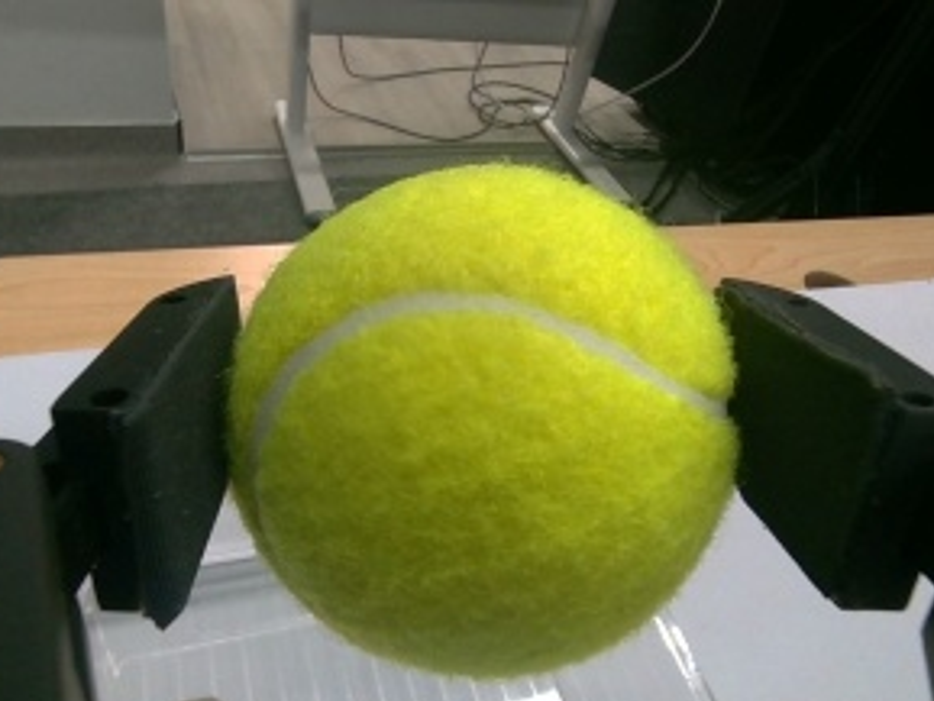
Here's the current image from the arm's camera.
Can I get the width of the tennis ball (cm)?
6.7 cm
